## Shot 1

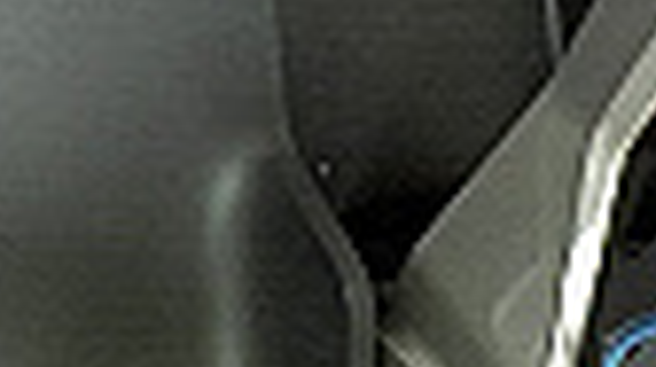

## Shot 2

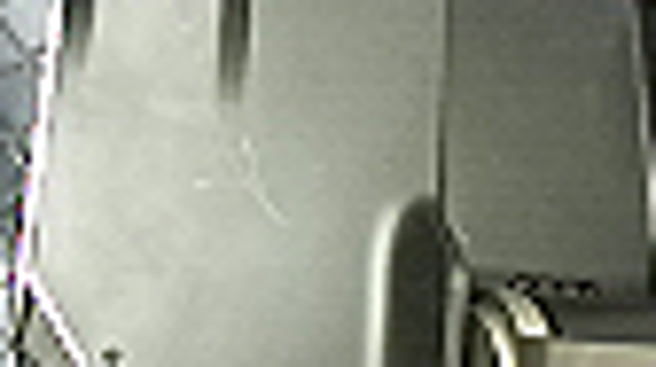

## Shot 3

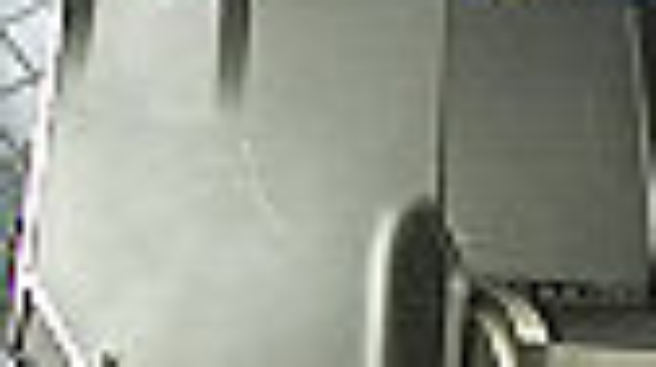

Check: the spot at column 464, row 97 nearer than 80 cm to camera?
Yes.
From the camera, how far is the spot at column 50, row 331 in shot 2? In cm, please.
37.6 cm.
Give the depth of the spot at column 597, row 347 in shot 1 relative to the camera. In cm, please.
19.9 cm.
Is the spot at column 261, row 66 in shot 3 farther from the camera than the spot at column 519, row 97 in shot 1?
Yes.
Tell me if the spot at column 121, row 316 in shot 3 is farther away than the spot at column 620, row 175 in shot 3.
No.
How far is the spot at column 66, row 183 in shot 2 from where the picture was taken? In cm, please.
38.7 cm.
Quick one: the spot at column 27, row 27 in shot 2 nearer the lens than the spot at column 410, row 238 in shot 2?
No.
